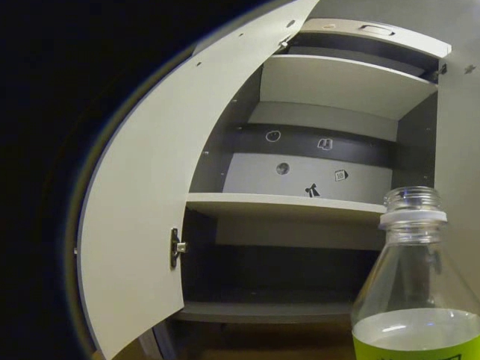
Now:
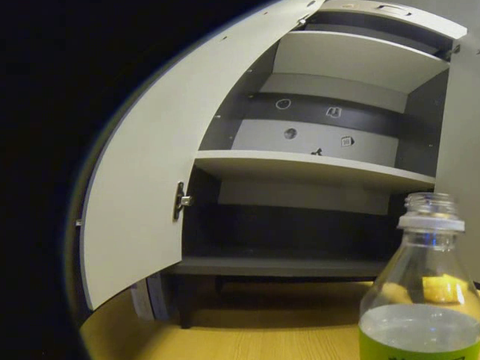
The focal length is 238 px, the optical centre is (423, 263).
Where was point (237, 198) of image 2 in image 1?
[234, 238]
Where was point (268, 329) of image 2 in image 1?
out of view
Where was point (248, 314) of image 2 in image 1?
[255, 356]
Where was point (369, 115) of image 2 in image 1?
[360, 145]
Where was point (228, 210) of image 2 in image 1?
[227, 251]
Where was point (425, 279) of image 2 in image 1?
moved
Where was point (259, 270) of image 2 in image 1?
[263, 316]
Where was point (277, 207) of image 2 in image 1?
[276, 245]
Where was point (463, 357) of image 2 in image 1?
moved
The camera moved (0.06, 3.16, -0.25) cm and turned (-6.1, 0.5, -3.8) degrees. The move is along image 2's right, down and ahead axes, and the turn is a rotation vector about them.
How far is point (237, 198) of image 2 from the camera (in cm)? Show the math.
Same point in image 1: (234, 238)
Lens distortion: too large to triangulate
Estimated depth ≈ 43.6 cm
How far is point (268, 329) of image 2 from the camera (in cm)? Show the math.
Same point in image 1: out of view, so can't triangulate
Estimated depth ≈ 34.4 cm
